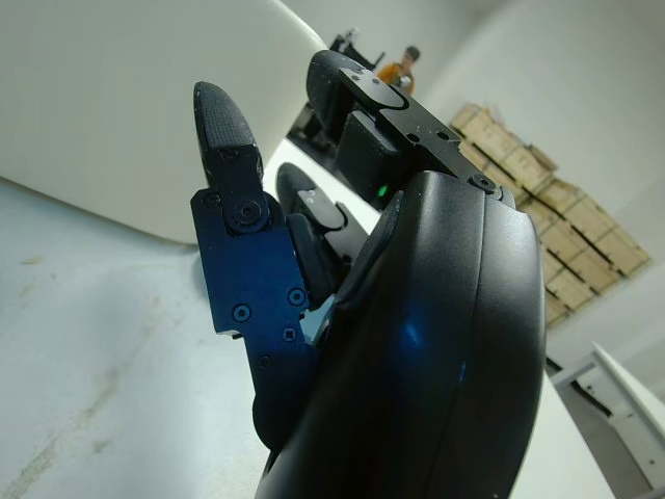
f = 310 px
Depth reading at the point at x=85, y=205? No need to be exact. Don't use digits.
Answer:
Nineteen centimetres
Which is farther away in this picture, the point at x=603, y=96 or the point at x=148, y=75?
Answer:
The point at x=603, y=96
The point at x=78, y=481 and the point at x=646, y=75: which of them is farther from the lens?
Answer:
The point at x=646, y=75
